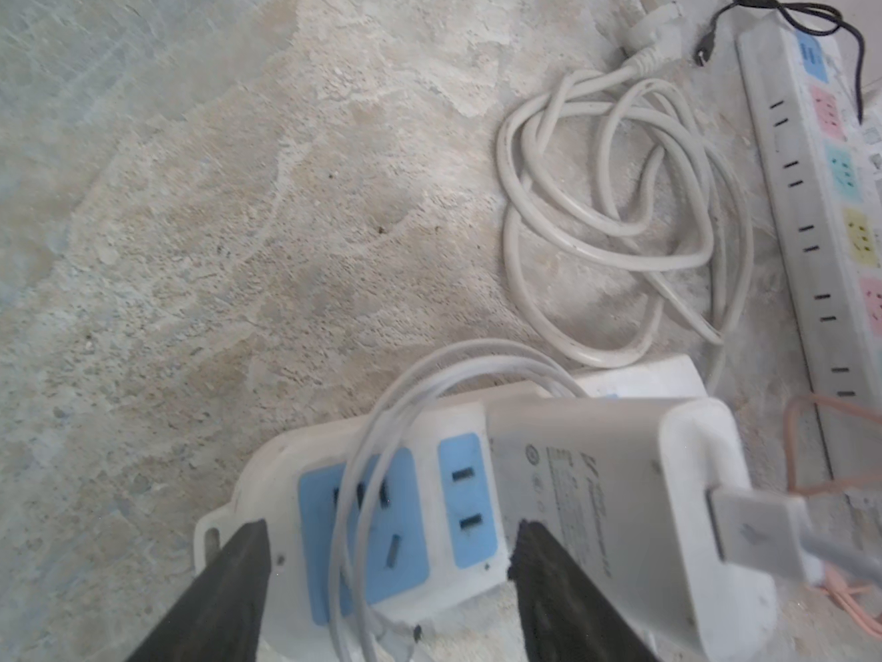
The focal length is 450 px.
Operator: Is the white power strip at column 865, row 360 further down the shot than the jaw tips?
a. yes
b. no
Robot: b. no
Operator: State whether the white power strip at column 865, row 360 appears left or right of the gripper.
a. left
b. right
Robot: b. right
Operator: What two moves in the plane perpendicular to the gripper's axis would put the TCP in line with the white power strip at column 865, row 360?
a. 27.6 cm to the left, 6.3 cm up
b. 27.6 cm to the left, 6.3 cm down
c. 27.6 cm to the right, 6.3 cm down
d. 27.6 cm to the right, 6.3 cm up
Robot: c. 27.6 cm to the right, 6.3 cm down
